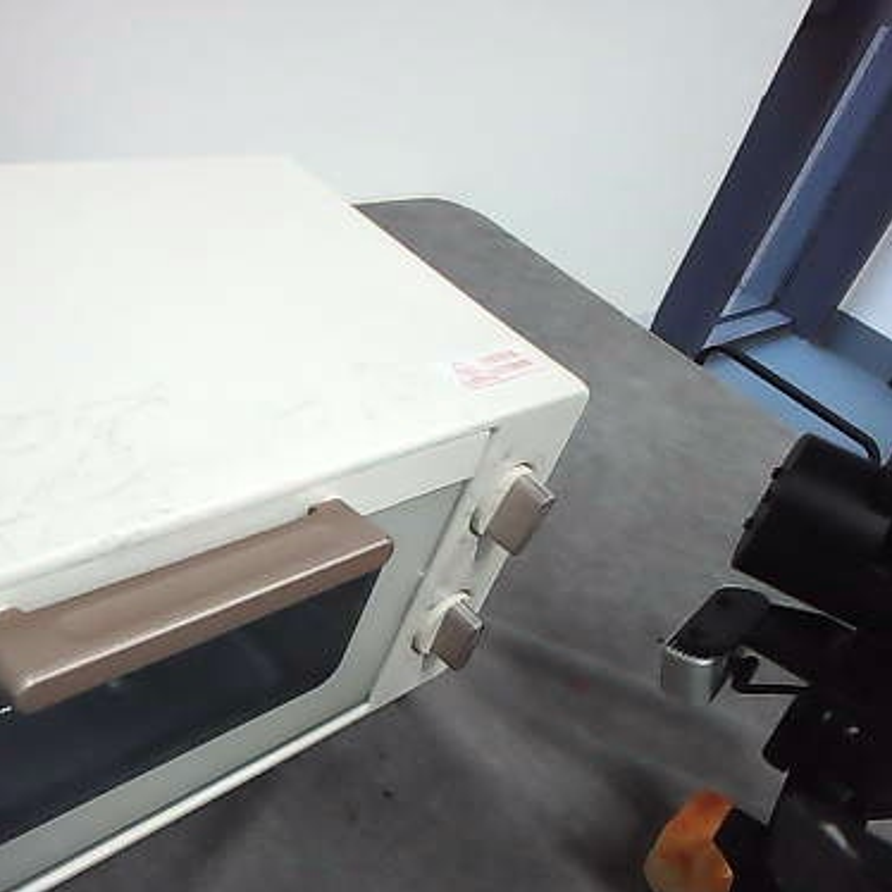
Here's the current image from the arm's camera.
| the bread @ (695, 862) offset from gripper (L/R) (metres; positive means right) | 0.146 |
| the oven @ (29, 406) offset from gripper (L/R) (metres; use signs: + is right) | -0.105 |
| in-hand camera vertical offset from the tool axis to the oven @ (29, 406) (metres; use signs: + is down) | -0.005 |
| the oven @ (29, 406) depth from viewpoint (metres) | 0.323 |
